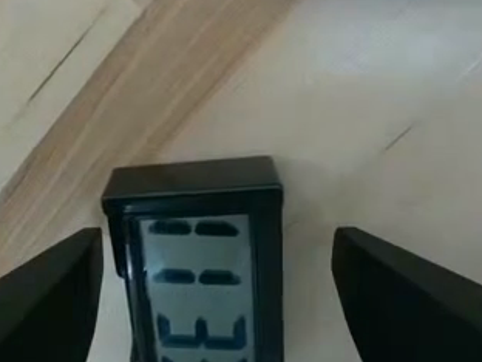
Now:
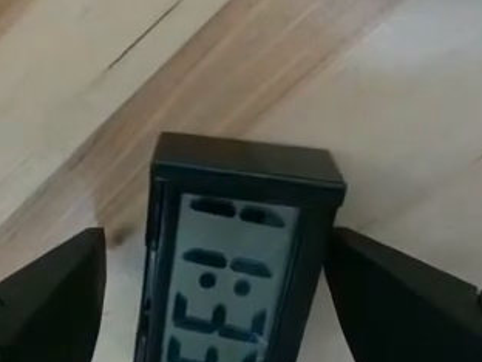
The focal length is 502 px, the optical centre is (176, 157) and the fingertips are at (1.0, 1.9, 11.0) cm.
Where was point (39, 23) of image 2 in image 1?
out of view
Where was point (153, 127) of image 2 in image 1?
[80, 148]
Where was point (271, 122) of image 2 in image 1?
[187, 133]
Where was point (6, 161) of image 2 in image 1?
out of view
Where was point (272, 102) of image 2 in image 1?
[185, 115]
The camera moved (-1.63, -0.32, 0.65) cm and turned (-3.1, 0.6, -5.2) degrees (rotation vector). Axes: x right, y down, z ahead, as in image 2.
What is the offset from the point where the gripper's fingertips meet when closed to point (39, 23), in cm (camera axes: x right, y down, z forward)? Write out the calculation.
In image 1: out of view, so can't triangulate
Estimated depth ≈ 9.1 cm
Right of the camera = (x − centre x) × depth ÷ focal length = (39 − 176) × 9.1 ÷ 502 = -2.5 cm
Down from the camera = (y − centre y) × depth ÷ focal length = (23 − 157) × 9.1 ÷ 502 = -2.4 cm
From the fingertips = (right, down, depth) − fingertips = (-2.5, -2.4, 9.1) − (1.0, 1.9, 11.0) = (-3.5, -4.3, -1.9) cm
Would closing now pinch that exact spot? no
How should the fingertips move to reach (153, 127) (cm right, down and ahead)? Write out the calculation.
In image 1: (80, 148)
Lens distortion: small
With the camera's turn undone = (80, 148) rotated by (3.1, -0.6, 5.2) degrees = (77, 112)
Shift in x = 77 − 153 = -76 px
Pixels from centre = 77 − 176 = -99 px
Depth = (focal length × move right − pixels from centre × move ahead) ÷ shift = (502 × (-1.63) − (-99) × 0.65) ÷ (-76) = (-818.26 − (-64.35)) ÷ (-76) = -753.91 ÷ (-76) = 9.9 cm
Right of the camera = (x − centre x) × depth ÷ focal length = (153 − 176) × 9.9 ÷ 502 = -0.5 cm
Down from the camera = (y − centre y) × depth ÷ focal length = (127 − 157) × 9.9 ÷ 502 = -0.6 cm
From the fingertips = (right, down, depth) − fingertips = (-0.5, -0.6, 9.9) − (1.0, 1.9, 11.0) = (-1.5, -2.5, -1.1) cm
Would closing now pinch that exact spot? no
